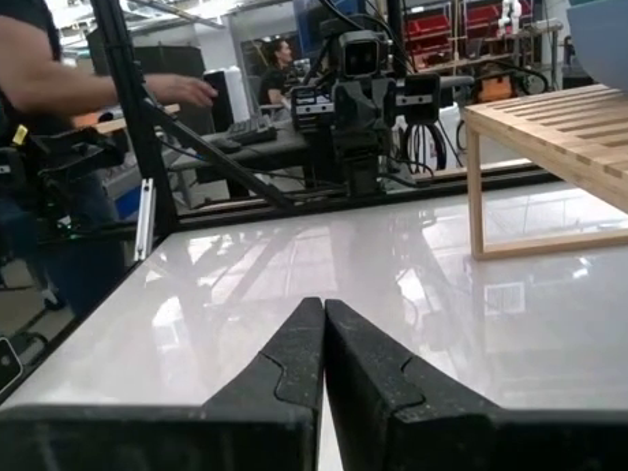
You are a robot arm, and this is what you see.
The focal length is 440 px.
Not the pixel distance, the real one: how far is the spot at (627, 301) from the spot at (290, 341) in cm? Roughly is fine.
43 centimeters
The spot at (290, 341) or the spot at (262, 137): which one is nearer the camera?
The spot at (290, 341)
Of the two, the spot at (445, 266) and the spot at (415, 201), which one is farther back?
The spot at (415, 201)
Does the gap between the lens and the spot at (627, 301) exceed 24 centimeters? Return a boolean.
True
Report the depth value at the spot at (159, 301). Measure in cm. Roughly is fine.
55 centimeters
distance from camera to the spot at (277, 205) in cm? Roughly is fine.
78 centimeters
How far are the spot at (277, 205) and the spot at (415, 201) from each other in cm? Roughly is fine.
23 centimeters
Based on this photo, what's the distance between the spot at (262, 137) and the spot at (445, 266) in cm? Roughly is fine.
84 centimeters
